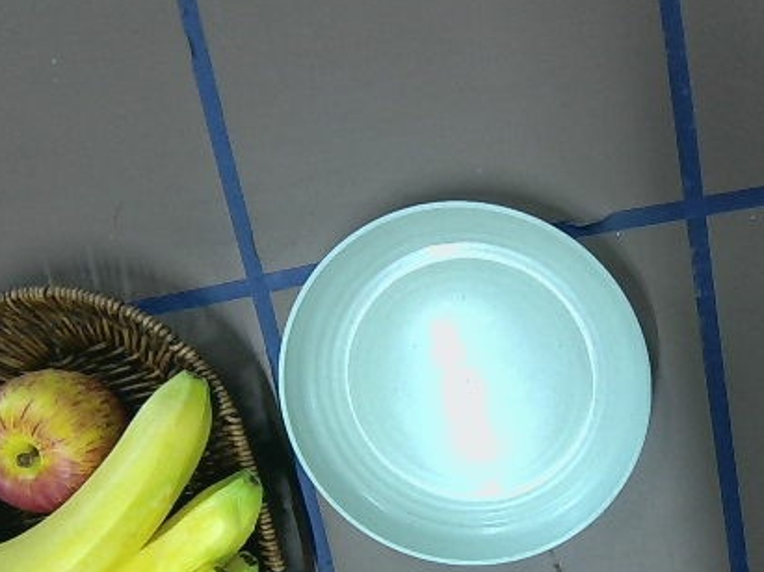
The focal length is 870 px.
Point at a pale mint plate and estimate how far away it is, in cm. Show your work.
Position in the image: (465, 364)
Opposite edges: (279, 383), (649, 383)
Size in the image = 649 - 279 = 370 px
Actual size ≈ 19.5 cm
Depth = focal length · actual size / size in the image = 870 · 19.5 / 370 = 45.9 cm
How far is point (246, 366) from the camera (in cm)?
48.7
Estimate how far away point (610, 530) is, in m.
0.492
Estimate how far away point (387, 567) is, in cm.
51.1
